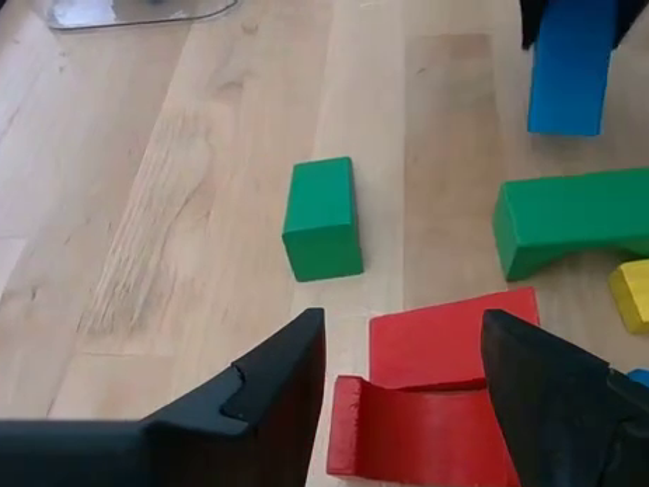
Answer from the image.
Q1. To place a caption next to the green block at [604, 209] inside the gap between the green block at [604, 209] and the gripper, should it sit to the left or right of the green block at [604, 209]?
[A] left
[B] right
A1. A

Q2. In a mirrored copy of this image, which would be further left, the red block at [424, 338] or the green block at [604, 209]?
[A] the green block
[B] the red block
A2. A

Q3. If someone viewed this photo upside down, would the red block at [424, 338] look lower than the green block at [604, 209] to them?
[A] yes
[B] no
A3. B

